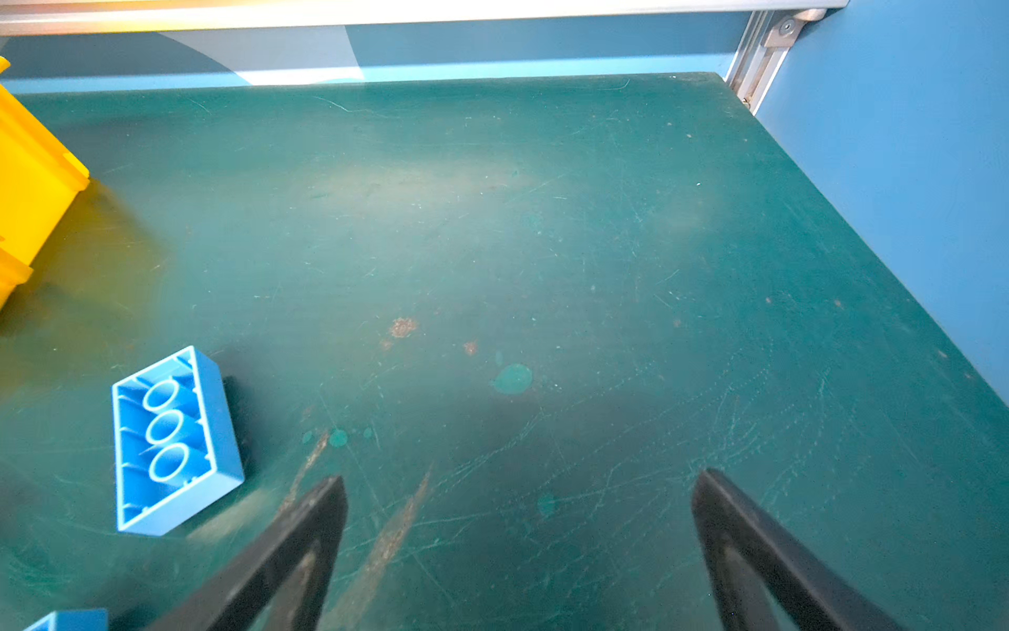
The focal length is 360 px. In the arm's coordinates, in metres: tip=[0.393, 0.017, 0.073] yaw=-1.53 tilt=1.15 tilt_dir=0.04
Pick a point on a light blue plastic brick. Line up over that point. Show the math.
Light blue plastic brick: at (180, 437)
Spot straight below the gripper: (501, 531)
Gap right in the picture ~ -0.132 m
Gap up in the picture ~ 0.029 m
Picture right, in the arm's axes = (cos(yaw), sin(yaw)) = (cos(-1.53), sin(-1.53)) = (0.041, -0.999)
Picture up, in the arm's axes = (-sin(yaw), cos(yaw)) = (0.999, 0.041)
Move = gap right * picture right + gap up * picture up = -0.132 * (0.041, -0.999) + 0.029 * (0.999, 0.041) = (0.024, 0.133) m
Goal = tip + move = (0.393, 0.017) + (0.024, 0.133) = (0.417, 0.150) m
Distance to move = sqrt(0.024**2 + 0.133**2) = 0.135 m
Lined up to begin with (within 0.02 m)? 0.135 >= 0.02, so no
